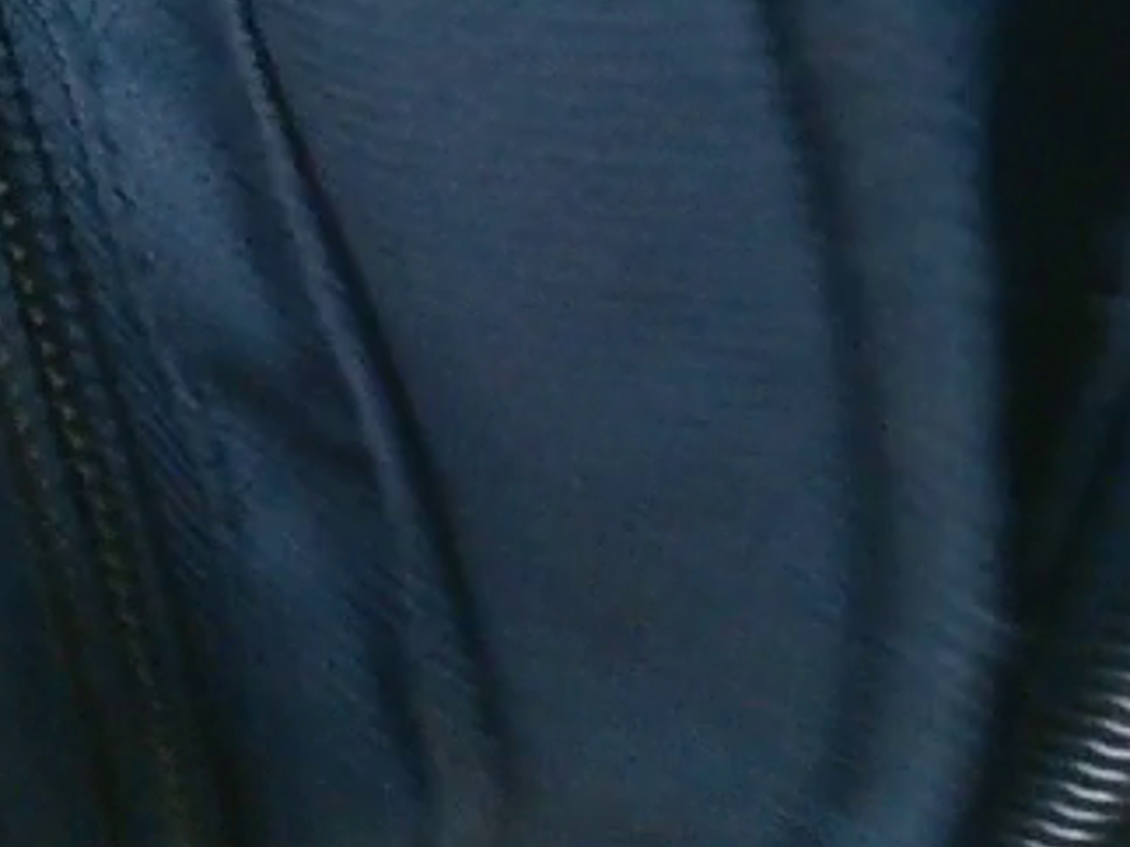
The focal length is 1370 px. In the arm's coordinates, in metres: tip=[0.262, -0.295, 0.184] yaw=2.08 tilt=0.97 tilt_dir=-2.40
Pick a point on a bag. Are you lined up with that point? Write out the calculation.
Bag: pixel (362, 505)
Going straight down, the gripper lands at: (487, 741)
Offset right in the image ≈ 0.000 m
Offset up in the image ≈ 0.010 m
Image right, in the arm's axes = (cos(yaw), sin(yaw)) = (cos(2.08), sin(2.08)) = (-0.487, 0.873)
Image up, in the arm's axes = (-sin(yaw), cos(yaw)) = (-0.873, -0.487)
Move = offset right × image right + offset up × image up = 0.000 × (-0.487, 0.873) + 0.010 × (-0.873, -0.487) = (-0.009, -0.005) m
Goal = tip + move = (0.262, -0.295) + (-0.009, -0.005) = (0.253, -0.300) m
Length of the move = √((-0.009)² + (-0.005)²) = 0.010 m
Lined up (within 0.02 m)? 0.010 < 0.02, so yes
